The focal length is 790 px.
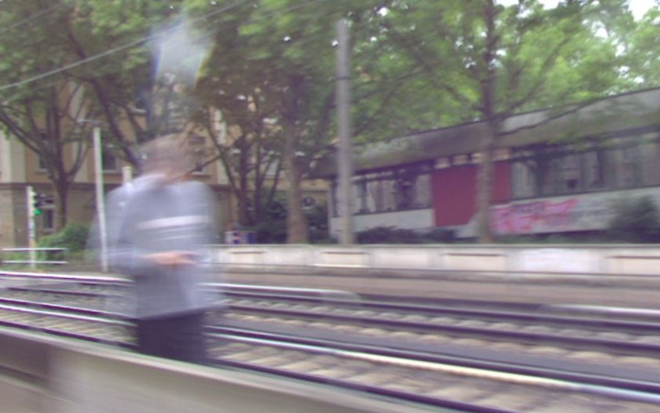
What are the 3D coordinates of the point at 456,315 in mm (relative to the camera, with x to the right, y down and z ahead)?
(2087, 1729, 12691)

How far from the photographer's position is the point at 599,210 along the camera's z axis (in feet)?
89.0

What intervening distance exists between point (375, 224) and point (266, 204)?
64.2 feet

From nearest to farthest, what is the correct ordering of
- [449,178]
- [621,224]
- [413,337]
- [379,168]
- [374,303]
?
1. [413,337]
2. [374,303]
3. [621,224]
4. [449,178]
5. [379,168]

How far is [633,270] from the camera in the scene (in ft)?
44.3

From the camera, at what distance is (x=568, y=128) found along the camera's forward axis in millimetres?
29304

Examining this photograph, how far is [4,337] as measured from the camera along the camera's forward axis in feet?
35.1

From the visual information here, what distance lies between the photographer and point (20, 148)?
54155 mm

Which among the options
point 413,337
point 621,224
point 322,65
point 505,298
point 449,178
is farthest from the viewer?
point 449,178

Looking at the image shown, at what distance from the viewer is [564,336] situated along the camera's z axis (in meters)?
9.36

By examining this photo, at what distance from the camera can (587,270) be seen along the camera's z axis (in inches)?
562

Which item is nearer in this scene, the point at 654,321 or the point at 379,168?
the point at 654,321

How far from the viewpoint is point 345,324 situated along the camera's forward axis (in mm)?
11953

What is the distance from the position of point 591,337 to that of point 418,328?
289cm

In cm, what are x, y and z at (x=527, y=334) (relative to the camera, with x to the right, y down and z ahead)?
(253, 160, 981)

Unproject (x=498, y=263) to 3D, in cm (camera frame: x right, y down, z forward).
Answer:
(351, 115, 1598)

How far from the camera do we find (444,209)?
35401mm

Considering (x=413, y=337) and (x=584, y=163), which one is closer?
(x=413, y=337)

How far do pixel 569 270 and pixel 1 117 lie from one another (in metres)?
36.6

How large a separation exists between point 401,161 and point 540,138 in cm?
804

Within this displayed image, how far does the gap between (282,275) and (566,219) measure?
77.4 ft

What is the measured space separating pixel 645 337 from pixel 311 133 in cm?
2866

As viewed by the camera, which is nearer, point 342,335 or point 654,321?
point 654,321
